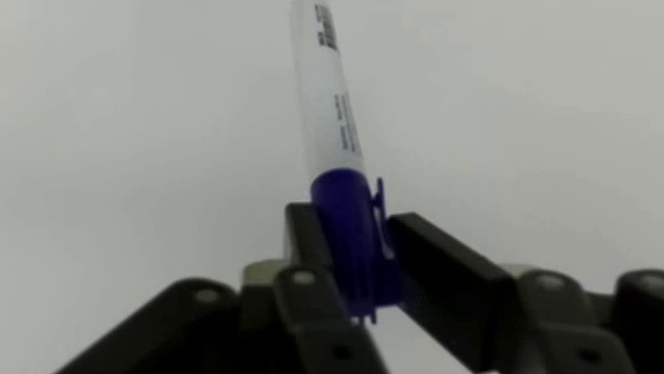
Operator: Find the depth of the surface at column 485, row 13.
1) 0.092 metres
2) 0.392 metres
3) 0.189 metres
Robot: 2) 0.392 metres
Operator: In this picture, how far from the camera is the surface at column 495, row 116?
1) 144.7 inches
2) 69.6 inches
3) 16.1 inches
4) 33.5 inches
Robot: 3) 16.1 inches
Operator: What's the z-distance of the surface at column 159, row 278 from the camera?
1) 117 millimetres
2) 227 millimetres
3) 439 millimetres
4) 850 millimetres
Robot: 3) 439 millimetres
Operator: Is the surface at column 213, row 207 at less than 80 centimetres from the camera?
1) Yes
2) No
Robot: 1) Yes
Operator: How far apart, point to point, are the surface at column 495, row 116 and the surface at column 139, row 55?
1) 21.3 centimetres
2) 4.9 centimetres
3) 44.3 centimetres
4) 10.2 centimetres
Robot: 1) 21.3 centimetres
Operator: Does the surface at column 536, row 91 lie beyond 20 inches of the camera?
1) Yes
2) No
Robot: 2) No
